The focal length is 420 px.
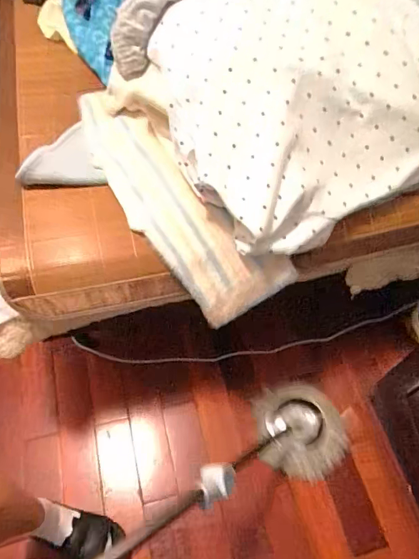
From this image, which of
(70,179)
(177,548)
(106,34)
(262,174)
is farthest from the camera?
(106,34)

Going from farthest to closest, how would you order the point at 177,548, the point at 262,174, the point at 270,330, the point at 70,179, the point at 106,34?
the point at 270,330 → the point at 106,34 → the point at 177,548 → the point at 70,179 → the point at 262,174

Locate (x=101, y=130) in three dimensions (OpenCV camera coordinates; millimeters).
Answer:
(-235, -324, 936)

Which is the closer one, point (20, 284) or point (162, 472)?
point (20, 284)

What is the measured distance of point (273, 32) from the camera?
30.84 inches

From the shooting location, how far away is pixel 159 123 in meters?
0.851

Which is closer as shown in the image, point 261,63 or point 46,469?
point 261,63

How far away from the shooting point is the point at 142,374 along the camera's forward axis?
48.09 inches

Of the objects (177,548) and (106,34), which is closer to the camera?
(177,548)

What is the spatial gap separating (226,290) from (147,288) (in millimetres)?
154

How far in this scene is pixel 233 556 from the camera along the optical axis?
97.1 cm

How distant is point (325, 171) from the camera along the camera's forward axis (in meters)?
0.810

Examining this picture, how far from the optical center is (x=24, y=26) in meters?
1.193

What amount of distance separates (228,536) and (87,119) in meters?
1.023

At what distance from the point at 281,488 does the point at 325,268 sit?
58.2 centimetres

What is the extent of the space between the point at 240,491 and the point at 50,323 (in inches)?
24.76

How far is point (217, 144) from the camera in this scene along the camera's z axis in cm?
74.3

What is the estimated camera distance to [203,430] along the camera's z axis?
111.1 cm

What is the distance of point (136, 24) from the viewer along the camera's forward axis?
2.658 ft

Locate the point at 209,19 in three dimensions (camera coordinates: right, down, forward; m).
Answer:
(0.001, -0.461, 0.767)

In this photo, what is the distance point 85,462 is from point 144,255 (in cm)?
62.3

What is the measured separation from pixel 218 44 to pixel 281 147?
0.204m

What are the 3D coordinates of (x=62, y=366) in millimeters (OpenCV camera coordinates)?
(-423, 251, 1211)
